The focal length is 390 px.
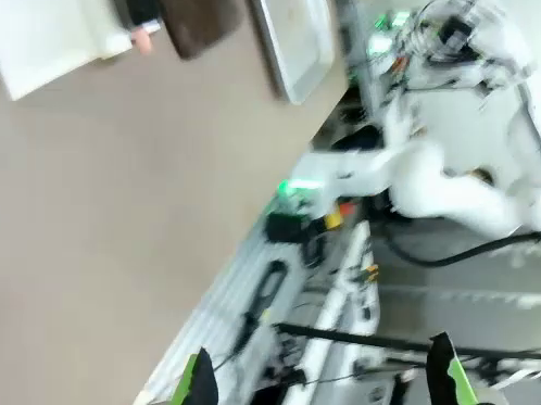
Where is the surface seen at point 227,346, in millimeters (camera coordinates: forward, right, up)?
(810, -95, -310)

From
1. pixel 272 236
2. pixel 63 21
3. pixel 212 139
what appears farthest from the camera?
pixel 272 236

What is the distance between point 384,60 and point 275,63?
1444mm

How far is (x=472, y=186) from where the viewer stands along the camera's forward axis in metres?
0.860

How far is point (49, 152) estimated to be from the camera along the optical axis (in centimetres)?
31.2

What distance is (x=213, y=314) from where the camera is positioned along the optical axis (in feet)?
2.528

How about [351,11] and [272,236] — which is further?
[351,11]

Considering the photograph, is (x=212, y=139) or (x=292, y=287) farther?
(x=292, y=287)

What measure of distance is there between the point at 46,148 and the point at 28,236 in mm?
78

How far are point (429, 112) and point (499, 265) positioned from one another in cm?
162.3

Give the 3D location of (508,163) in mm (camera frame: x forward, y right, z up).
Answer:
(3488, 2404, 432)

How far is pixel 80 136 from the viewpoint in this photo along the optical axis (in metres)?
0.343

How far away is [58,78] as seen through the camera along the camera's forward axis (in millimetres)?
314

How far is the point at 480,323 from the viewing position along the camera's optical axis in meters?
2.742

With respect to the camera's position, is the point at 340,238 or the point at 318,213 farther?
the point at 340,238

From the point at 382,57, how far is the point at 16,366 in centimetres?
195.7

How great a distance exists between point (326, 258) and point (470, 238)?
2.832 m

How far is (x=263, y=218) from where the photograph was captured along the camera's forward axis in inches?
37.95

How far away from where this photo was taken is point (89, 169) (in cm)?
35.4

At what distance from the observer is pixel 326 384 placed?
3.551 ft

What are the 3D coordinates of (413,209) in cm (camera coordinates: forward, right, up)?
(85.7, 32.4, -1.2)

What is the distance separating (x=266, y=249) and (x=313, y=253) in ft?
0.835

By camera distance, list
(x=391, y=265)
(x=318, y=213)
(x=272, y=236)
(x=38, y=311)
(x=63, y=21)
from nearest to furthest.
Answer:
(x=63, y=21) < (x=38, y=311) < (x=272, y=236) < (x=318, y=213) < (x=391, y=265)
